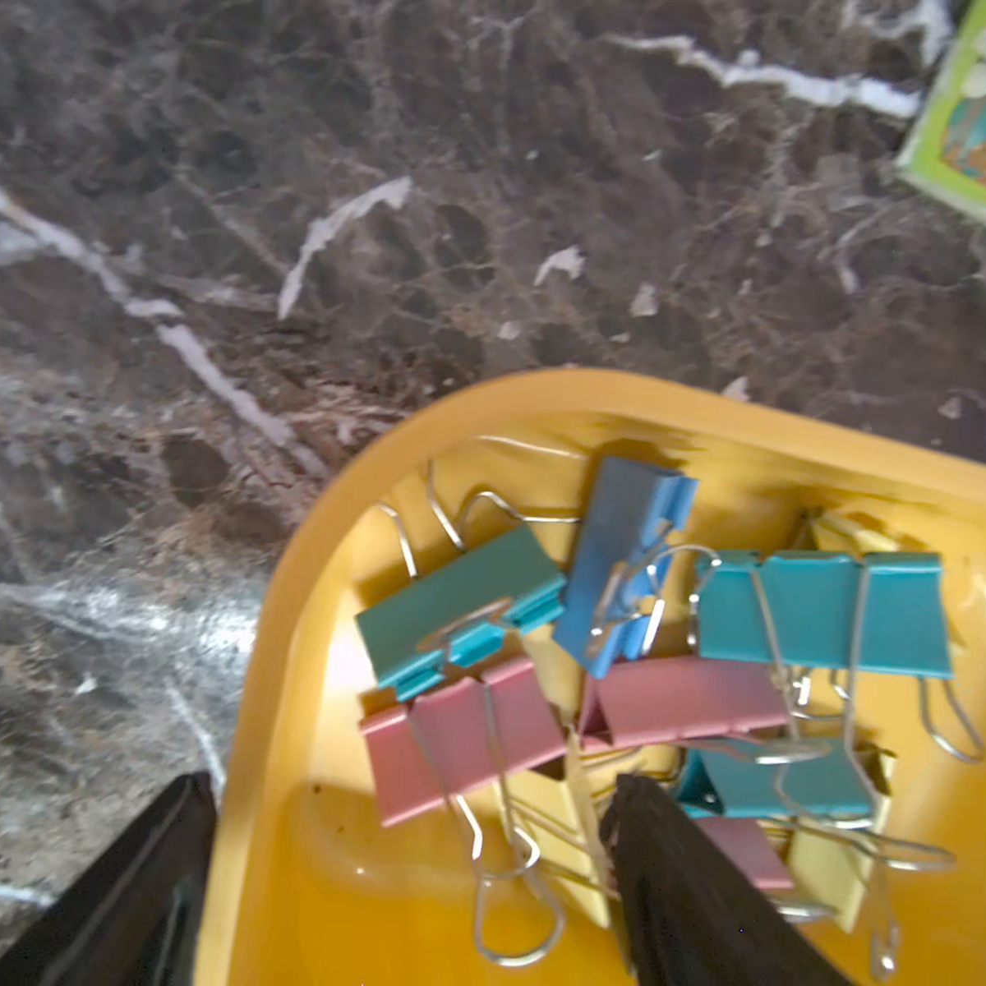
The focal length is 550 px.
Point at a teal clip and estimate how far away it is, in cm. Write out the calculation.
Pixel: (444, 621)
Edges: (372, 663), (553, 562)
Apparent size = sqrt((553 - 372)^2 + (663 - 562)^2) = 207 px
Real size ≈ 4.9 cm
Depth = focal length * real size / apparent size = 550 * 4.9 / 207 = 13.0 cm
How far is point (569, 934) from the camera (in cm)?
15.3
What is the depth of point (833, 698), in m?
0.149
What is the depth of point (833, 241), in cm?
14.5
